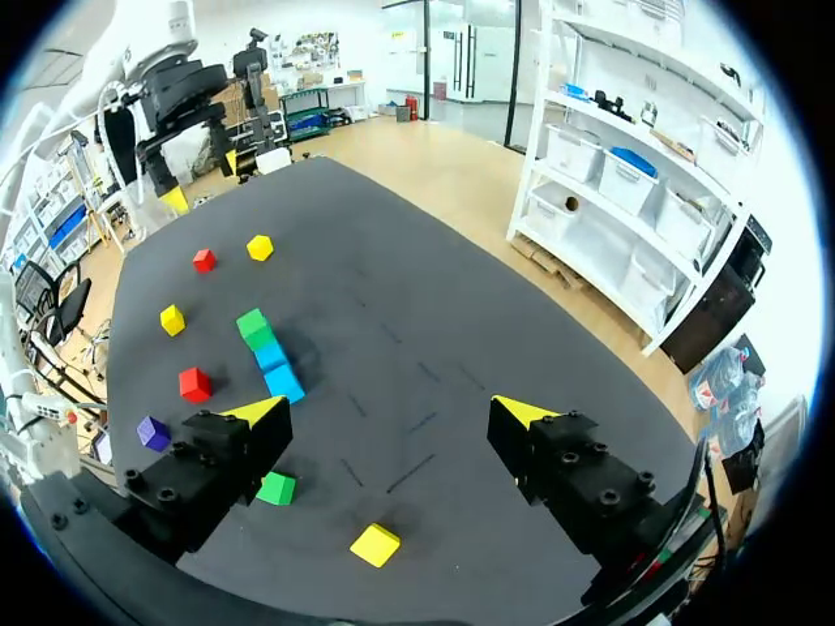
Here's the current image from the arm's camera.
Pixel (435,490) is 0.0 centimetres above the table.
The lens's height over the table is 27.8 centimetres.
